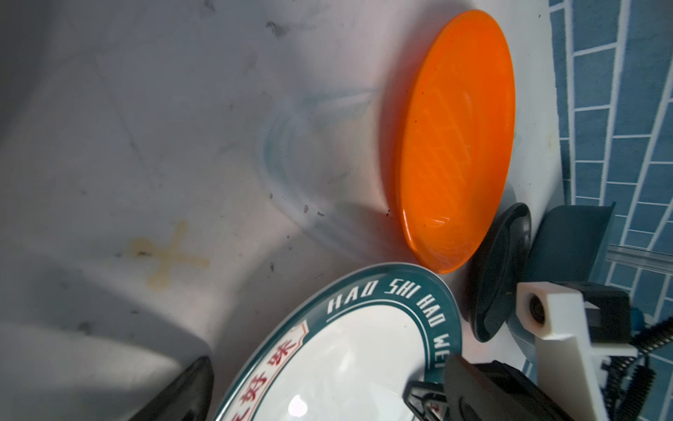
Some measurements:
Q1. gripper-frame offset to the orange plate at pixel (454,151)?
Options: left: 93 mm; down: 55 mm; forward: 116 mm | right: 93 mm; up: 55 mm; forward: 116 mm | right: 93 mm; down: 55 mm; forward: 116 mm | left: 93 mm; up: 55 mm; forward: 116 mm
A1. right: 93 mm; up: 55 mm; forward: 116 mm

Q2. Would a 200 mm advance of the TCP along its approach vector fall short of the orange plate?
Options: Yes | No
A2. No

